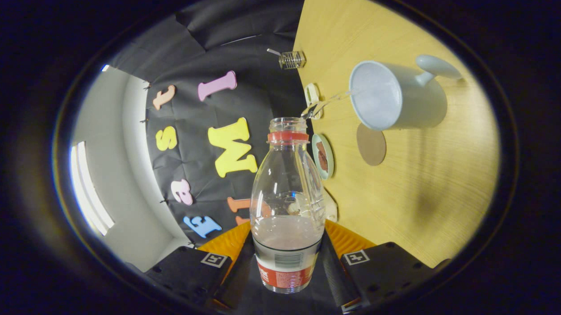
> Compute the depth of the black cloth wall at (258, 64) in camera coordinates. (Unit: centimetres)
about 73.1 cm
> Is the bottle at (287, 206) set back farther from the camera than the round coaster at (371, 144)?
nope
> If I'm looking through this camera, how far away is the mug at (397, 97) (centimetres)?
about 6.5 cm
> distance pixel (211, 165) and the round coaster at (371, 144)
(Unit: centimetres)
about 90.6 cm
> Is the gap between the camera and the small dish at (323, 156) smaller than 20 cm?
nope
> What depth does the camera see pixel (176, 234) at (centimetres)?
about 114.7 cm
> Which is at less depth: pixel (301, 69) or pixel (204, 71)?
pixel (301, 69)
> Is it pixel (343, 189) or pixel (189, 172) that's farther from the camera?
pixel (189, 172)
